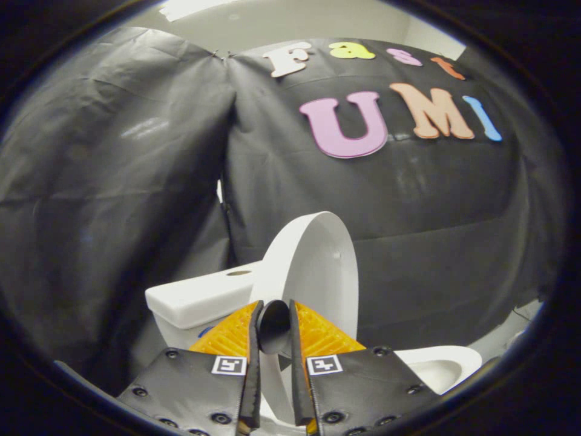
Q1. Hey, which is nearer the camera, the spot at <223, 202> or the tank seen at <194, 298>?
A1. The tank seen at <194, 298>

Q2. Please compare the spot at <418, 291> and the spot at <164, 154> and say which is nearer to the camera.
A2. The spot at <164, 154>

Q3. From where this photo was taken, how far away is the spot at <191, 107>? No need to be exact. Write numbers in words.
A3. Fifty-five centimetres

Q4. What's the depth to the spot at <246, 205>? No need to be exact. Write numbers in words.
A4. Sixty-seven centimetres

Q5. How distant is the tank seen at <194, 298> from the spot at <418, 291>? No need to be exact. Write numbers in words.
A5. Sixty-nine centimetres

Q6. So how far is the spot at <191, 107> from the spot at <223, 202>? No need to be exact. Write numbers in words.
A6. Forty-four centimetres

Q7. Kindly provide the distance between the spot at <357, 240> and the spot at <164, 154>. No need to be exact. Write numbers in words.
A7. Sixty-six centimetres

